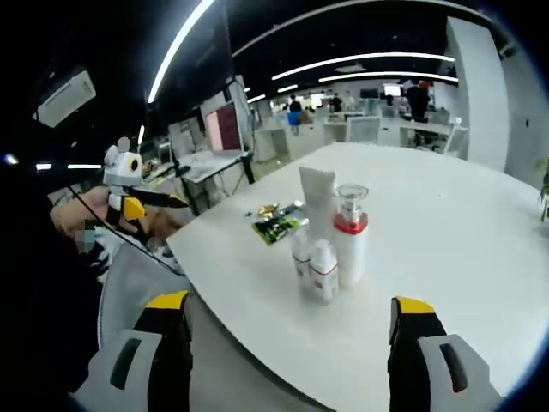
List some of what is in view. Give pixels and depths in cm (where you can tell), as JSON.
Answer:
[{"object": "mesh chair", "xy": [138, 279]}, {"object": "pump bottle", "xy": [349, 239], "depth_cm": 21.0}, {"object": "tube", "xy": [317, 202], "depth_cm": 23.7}]

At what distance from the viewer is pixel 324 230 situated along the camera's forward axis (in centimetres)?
24.9

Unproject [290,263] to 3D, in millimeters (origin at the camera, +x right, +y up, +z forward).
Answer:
(10, -97, 348)

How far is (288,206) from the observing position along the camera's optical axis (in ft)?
1.753

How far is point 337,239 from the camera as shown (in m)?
0.227

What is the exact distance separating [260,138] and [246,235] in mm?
3652

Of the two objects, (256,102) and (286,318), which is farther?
(256,102)

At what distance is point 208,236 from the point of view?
49.4cm

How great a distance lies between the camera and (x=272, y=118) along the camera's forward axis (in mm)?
3357

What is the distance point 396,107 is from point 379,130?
2039 mm

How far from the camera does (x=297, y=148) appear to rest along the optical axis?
3.090m

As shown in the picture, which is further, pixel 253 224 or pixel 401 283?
pixel 253 224

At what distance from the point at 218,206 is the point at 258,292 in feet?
1.462

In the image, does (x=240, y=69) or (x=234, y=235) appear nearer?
(x=234, y=235)

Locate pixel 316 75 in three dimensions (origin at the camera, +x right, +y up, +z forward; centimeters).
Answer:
(95.6, 419.6, 430.3)

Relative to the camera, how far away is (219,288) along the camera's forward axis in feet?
1.050

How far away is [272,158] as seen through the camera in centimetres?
397.9

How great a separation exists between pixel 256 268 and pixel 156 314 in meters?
0.293
